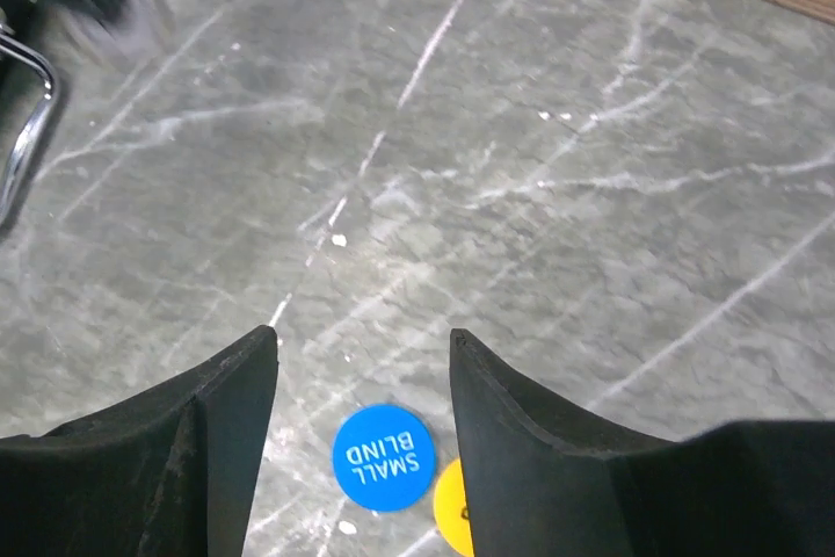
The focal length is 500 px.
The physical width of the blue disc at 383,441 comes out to 4.9 centimetres.
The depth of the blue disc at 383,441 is 24.1 centimetres.
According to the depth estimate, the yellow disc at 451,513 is 23.4 centimetres from the camera.
